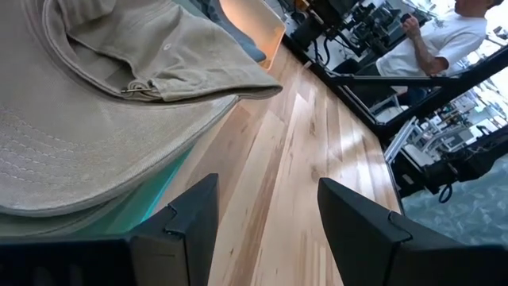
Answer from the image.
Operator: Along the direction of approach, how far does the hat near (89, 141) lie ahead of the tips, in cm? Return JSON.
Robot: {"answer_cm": 3.7}
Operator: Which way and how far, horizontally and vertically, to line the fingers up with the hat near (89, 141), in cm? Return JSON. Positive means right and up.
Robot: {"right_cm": -10.3, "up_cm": 0.9}
